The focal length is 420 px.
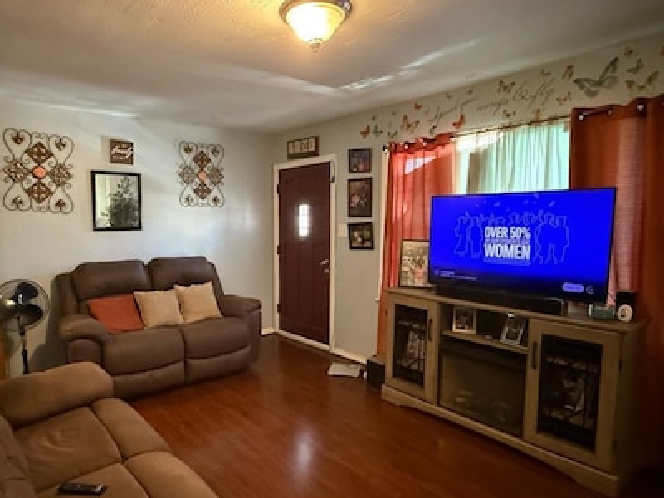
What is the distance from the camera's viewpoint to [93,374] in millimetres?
2065

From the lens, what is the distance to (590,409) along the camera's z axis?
7.96 feet

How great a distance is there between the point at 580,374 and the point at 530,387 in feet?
0.87

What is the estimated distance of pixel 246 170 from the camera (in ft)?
15.7

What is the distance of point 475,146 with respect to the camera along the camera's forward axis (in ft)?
10.7

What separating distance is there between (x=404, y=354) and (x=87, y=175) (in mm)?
3144

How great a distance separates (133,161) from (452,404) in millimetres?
3449

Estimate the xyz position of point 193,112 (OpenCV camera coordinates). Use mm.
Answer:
(-1297, -1251, 3785)

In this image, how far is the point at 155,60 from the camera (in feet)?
8.15

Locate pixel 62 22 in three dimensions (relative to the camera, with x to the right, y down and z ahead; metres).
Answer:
(-1.33, -1.11, 1.94)

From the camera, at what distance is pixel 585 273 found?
249 cm

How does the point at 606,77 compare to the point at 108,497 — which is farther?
the point at 606,77

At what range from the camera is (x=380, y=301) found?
381 centimetres

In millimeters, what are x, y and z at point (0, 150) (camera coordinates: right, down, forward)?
(-2709, -806, 3141)

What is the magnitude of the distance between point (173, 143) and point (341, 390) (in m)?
2.89

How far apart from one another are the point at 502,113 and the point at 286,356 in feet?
9.32

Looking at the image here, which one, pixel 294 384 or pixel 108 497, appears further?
pixel 294 384

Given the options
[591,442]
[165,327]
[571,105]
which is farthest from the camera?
[165,327]

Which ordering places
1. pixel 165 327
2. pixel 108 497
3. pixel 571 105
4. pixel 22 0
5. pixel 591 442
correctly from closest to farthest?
1. pixel 108 497
2. pixel 22 0
3. pixel 591 442
4. pixel 571 105
5. pixel 165 327

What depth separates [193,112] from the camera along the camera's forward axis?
3.79m

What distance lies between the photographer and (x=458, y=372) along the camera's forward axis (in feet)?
9.93

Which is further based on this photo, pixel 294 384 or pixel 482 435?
pixel 294 384

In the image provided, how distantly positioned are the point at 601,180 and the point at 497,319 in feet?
3.31
